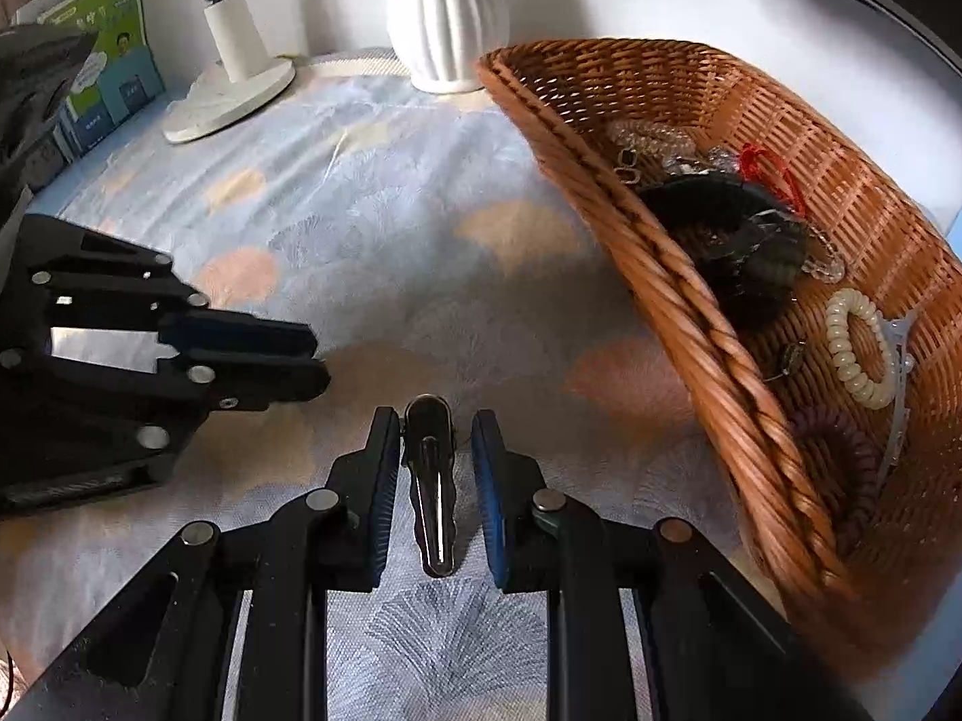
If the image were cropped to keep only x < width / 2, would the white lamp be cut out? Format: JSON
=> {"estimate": "no"}
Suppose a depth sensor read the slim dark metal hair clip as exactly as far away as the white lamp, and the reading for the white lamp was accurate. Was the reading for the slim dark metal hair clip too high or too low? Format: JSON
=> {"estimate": "too high"}
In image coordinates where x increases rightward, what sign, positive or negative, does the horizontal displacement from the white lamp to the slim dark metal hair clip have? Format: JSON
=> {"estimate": "positive"}
